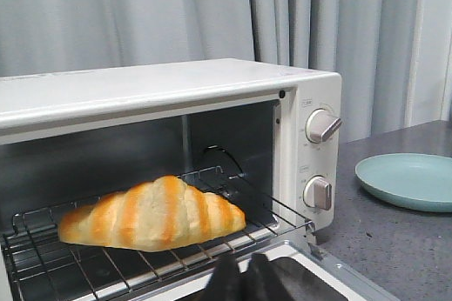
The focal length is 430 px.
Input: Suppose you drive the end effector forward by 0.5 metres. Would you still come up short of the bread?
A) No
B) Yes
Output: A
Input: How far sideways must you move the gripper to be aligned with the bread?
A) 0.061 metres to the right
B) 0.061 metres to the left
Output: B
